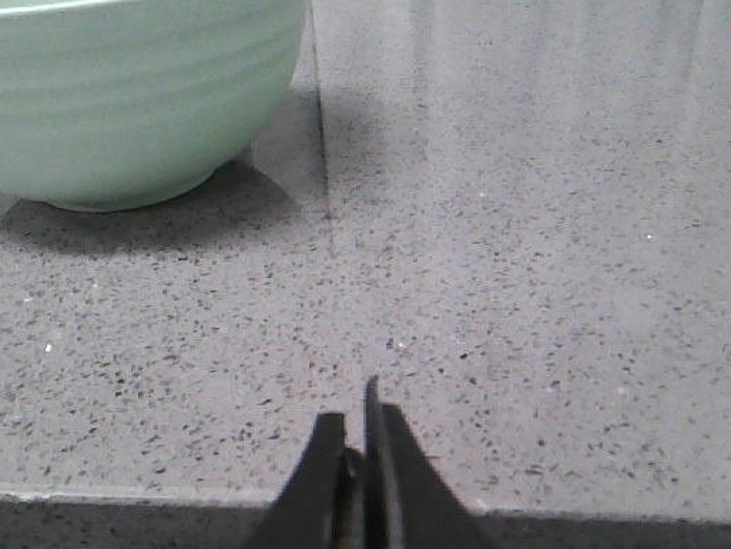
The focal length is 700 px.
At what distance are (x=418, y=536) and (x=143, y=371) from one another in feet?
0.519

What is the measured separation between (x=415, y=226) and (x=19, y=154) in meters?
0.149

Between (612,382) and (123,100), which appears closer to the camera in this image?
(612,382)

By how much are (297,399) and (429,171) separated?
6.19 inches

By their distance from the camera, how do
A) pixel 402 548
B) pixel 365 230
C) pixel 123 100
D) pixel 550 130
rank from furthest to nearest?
pixel 550 130 > pixel 365 230 > pixel 123 100 > pixel 402 548

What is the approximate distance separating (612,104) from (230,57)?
228mm

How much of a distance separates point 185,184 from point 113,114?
2.56 inches

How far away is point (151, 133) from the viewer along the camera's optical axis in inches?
9.83

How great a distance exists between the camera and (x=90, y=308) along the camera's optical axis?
9.66 inches

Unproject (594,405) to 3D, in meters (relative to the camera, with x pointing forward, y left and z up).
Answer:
(0.198, -0.064, -0.036)

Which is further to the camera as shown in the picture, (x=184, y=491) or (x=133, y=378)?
(x=133, y=378)

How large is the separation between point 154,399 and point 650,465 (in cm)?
13.6

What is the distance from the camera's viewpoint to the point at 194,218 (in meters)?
0.297

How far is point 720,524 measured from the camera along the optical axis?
16.6cm

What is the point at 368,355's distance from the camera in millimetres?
219

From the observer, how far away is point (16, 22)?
0.684ft

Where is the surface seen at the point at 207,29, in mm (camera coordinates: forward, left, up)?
(236, 53, 83)

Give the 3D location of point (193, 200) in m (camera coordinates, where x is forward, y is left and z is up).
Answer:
(0.311, 0.077, 0.033)

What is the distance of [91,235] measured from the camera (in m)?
0.288

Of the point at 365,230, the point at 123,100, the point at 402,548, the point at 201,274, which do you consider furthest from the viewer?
the point at 365,230

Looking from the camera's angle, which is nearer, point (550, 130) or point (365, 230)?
point (365, 230)

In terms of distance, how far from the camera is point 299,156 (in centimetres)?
34.7

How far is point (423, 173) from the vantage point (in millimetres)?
326
